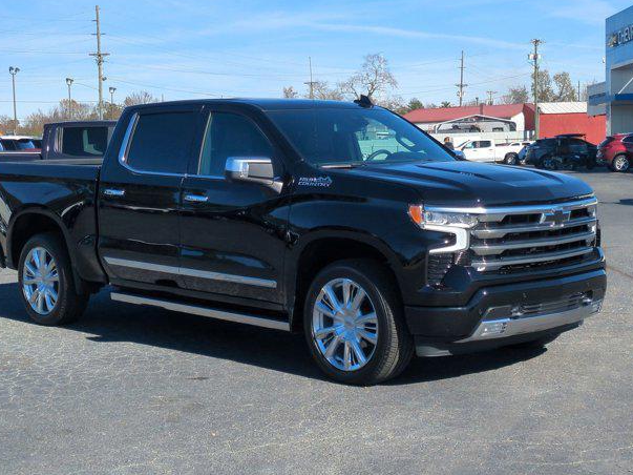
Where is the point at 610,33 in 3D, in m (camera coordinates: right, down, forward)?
(17.55, -12.19, 55.78)

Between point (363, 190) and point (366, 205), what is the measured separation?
11 cm

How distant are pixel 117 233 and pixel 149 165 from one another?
613 millimetres

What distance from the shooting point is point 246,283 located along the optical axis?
21.5 ft

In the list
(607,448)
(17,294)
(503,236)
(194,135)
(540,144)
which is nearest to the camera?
(607,448)

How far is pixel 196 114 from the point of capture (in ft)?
23.5

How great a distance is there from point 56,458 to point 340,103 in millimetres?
3800

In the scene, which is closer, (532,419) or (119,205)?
(532,419)

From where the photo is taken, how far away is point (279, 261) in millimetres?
6311

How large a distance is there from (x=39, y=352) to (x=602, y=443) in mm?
4326

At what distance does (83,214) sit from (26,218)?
973mm

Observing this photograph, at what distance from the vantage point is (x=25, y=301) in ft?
27.3

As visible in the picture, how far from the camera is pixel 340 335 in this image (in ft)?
19.8

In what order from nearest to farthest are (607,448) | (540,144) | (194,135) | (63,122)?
(607,448), (194,135), (63,122), (540,144)

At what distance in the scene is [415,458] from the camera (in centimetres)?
466

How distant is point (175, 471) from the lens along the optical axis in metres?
4.55

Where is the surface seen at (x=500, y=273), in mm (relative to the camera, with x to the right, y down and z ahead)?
(1115, 220, 5663)

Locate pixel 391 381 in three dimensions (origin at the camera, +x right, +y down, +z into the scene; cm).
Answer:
(49, 94, 610)

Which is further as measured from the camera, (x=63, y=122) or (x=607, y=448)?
(x=63, y=122)

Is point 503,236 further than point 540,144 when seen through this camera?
No

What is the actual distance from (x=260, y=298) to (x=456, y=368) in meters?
1.44

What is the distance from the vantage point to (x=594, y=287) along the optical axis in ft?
20.3

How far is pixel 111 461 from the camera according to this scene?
185 inches
